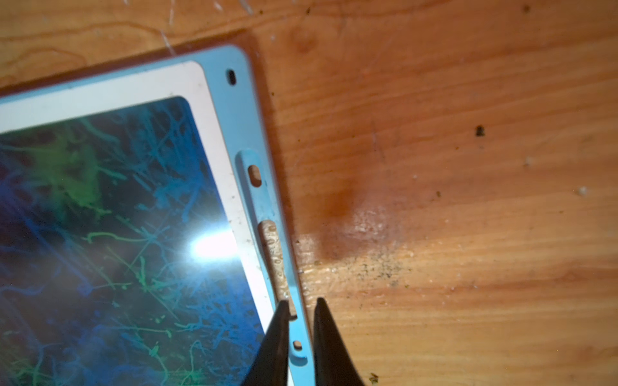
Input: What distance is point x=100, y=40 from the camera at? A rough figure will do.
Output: ~8 cm
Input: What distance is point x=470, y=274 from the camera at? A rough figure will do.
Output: ~11 cm
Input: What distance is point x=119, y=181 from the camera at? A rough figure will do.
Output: ~9 cm
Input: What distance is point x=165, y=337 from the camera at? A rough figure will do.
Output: ~12 cm
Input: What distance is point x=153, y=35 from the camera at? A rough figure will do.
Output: ~8 cm
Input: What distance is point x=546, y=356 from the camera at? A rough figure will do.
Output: ~12 cm
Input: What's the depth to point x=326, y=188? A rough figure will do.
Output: ~9 cm
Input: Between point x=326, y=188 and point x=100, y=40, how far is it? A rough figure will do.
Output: ~10 cm
